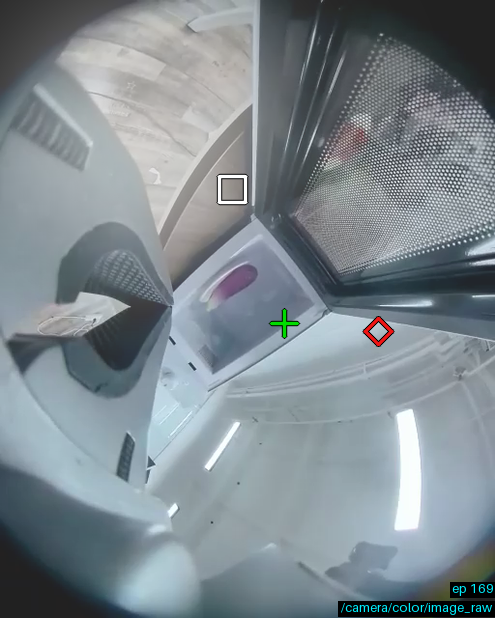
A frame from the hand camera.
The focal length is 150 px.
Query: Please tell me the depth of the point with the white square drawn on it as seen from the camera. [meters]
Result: 0.18 m
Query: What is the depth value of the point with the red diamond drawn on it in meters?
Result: 1.88 m
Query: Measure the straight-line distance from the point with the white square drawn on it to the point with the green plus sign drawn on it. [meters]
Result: 0.26 m
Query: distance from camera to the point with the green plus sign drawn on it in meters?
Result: 0.30 m
